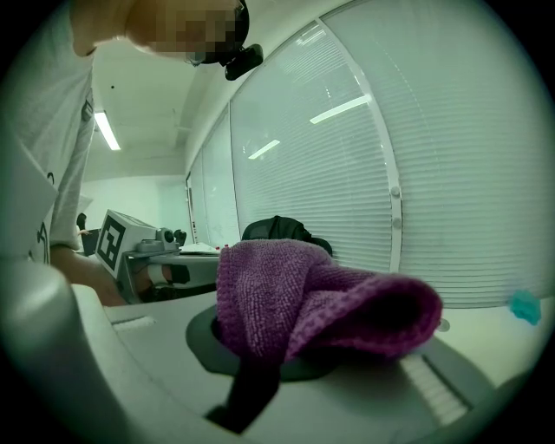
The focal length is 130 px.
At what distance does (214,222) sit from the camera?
1707mm

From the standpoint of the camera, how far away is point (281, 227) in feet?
1.918

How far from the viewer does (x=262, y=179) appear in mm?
866

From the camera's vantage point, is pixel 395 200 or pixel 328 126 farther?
pixel 328 126

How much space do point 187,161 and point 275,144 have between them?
10.823ft

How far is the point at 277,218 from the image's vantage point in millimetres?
623

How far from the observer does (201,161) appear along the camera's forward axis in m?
1.970

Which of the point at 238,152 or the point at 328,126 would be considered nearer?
the point at 328,126

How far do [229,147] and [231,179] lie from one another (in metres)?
0.329

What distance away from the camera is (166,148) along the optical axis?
297.9 centimetres

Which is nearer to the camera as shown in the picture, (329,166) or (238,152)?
(329,166)

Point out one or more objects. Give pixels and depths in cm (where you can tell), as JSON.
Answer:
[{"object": "cloth", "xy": [311, 303]}, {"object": "chair", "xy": [282, 231], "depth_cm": 57.4}]

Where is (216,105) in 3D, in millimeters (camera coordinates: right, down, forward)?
(-767, -1483, 1331)

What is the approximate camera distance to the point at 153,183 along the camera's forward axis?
285.0 cm

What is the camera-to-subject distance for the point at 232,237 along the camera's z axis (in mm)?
1317

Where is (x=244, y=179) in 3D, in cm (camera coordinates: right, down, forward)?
(-24.7, -30.7, 103.0)

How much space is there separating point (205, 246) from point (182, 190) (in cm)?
265.1

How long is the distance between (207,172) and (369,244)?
2029 mm
